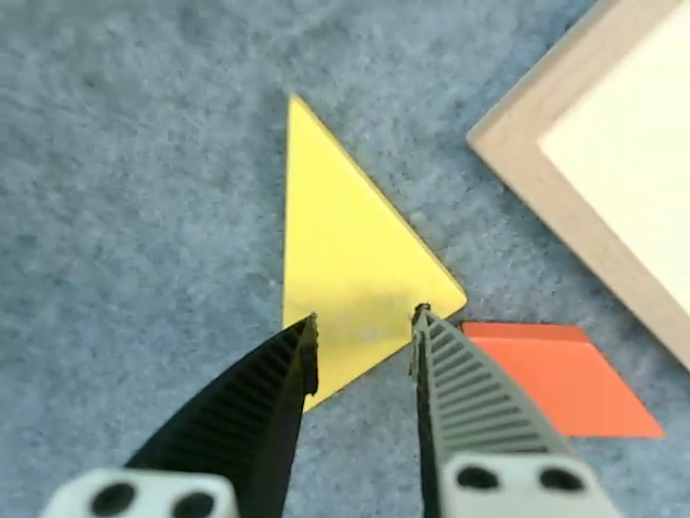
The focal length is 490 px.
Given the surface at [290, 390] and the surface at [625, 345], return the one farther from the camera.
The surface at [625, 345].
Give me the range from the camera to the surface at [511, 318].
14.1 cm.
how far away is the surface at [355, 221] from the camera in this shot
12.1 cm.
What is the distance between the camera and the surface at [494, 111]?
11.2 cm.
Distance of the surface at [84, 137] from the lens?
11.6 cm.
